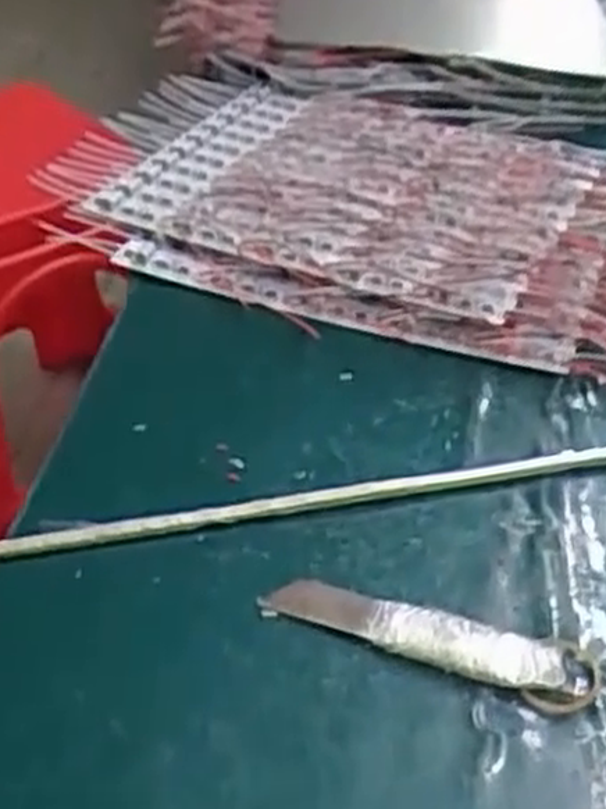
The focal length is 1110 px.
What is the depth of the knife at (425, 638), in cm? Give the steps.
Opposite edges: (268, 594), (593, 682)
Actual size parallel to the image plane ≈ 11.6 cm
Size in the image = √((593 - 268)² + (682 - 594)²) = 337 px
Distance = focal length × actual size / size in the image = 1110 × 11.6 / 337 = 38.2 cm
